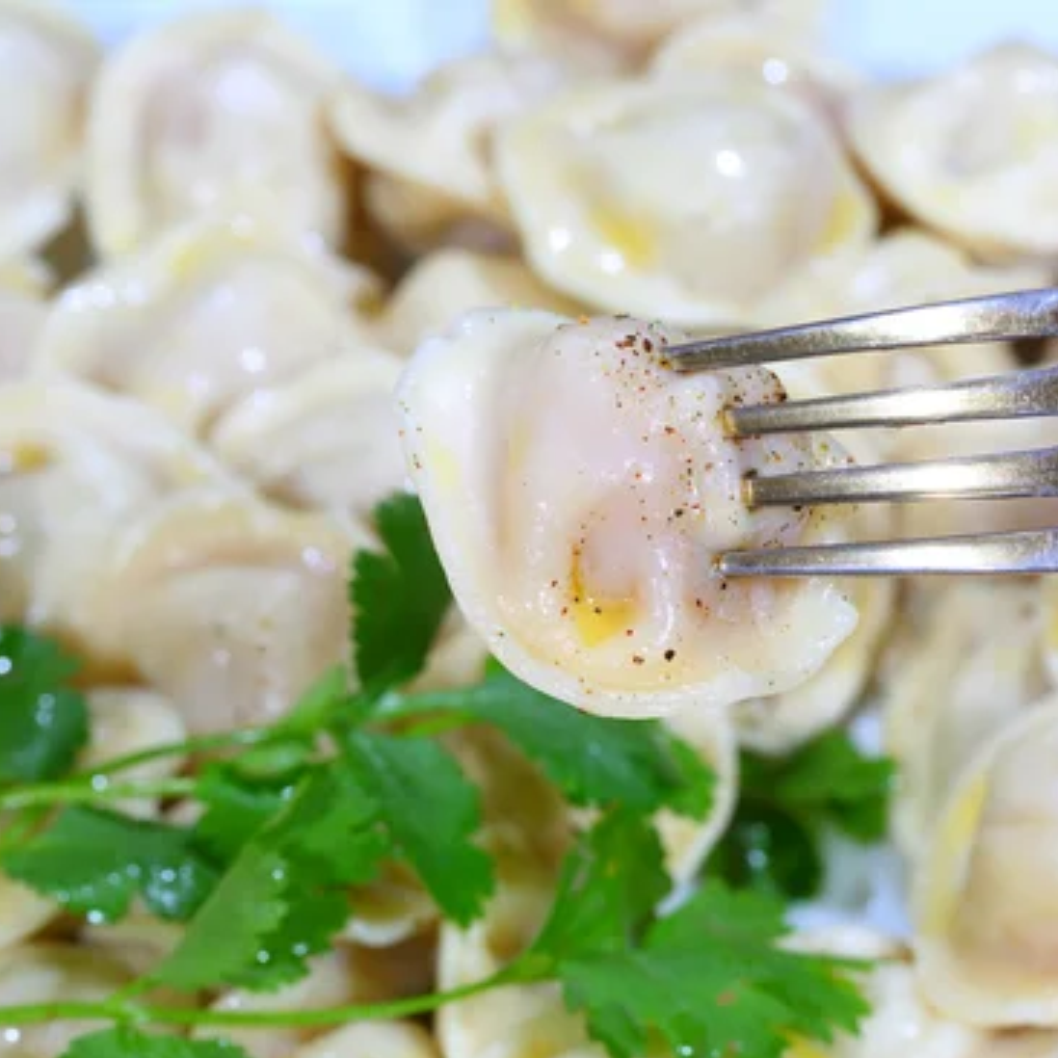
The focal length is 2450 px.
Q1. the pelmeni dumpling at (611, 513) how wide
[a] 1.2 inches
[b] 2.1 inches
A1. [a] 1.2 inches

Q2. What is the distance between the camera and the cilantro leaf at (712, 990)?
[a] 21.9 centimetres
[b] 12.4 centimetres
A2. [a] 21.9 centimetres

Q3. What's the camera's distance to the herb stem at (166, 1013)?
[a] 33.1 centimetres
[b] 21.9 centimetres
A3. [b] 21.9 centimetres

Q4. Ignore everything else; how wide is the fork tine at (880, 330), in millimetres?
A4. 3 millimetres

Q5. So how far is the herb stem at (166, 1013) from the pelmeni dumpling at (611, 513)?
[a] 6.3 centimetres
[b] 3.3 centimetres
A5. [a] 6.3 centimetres

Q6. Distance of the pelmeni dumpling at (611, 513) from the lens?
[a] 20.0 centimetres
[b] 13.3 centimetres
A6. [a] 20.0 centimetres

